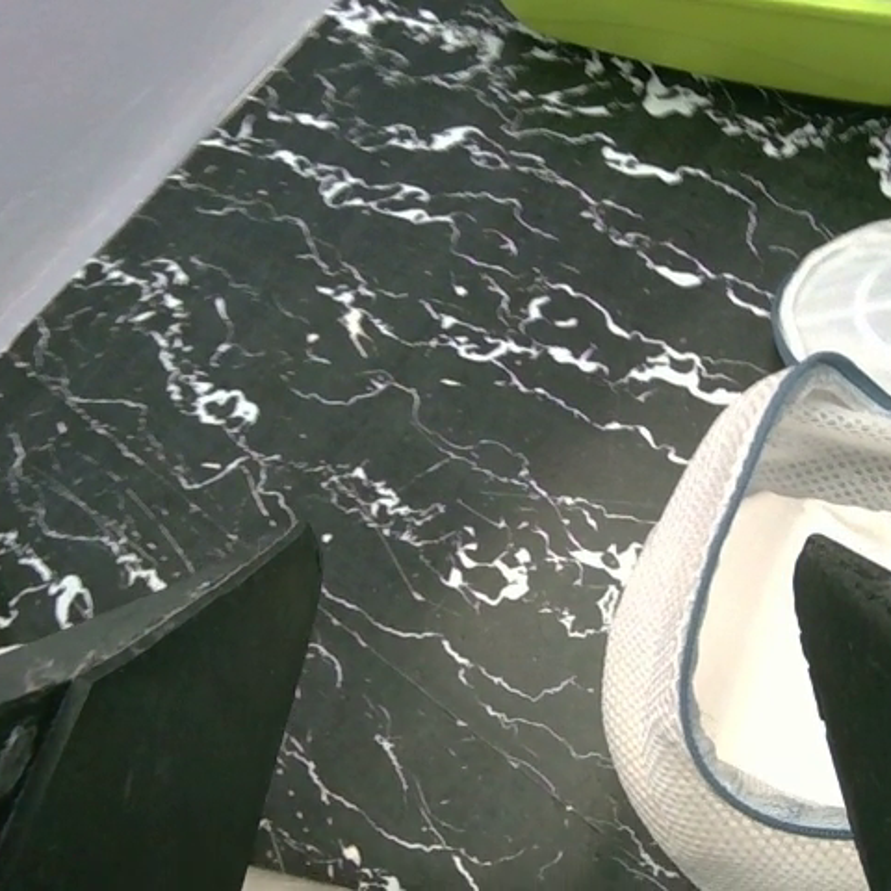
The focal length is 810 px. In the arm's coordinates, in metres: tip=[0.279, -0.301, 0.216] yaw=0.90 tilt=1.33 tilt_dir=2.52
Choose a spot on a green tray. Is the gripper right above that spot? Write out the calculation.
Green tray: pixel (864, 51)
Spot straight below the gripper: (652, 713)
Offset right in the image ≈ 0.122 m
Offset up in the image ≈ 0.303 m
Image right, in the arm's axes = (cos(yaw), sin(yaw)) = (cos(0.90), sin(0.90)) = (0.622, 0.783)
Image up, in the arm's axes = (-sin(yaw), cos(yaw)) = (-0.783, 0.622)
Move = offset right × image right + offset up × image up = 0.122 × (0.622, 0.783) + 0.303 × (-0.783, 0.622) = (-0.161, 0.284) m
Target = tip + move = (0.279, -0.301) + (-0.161, 0.284) = (0.118, -0.017) m
Distance to move = √((-0.161)² + 0.284²) = 0.326 m
Lined up (within 0.02 m)? 0.326 ≥ 0.02, so no
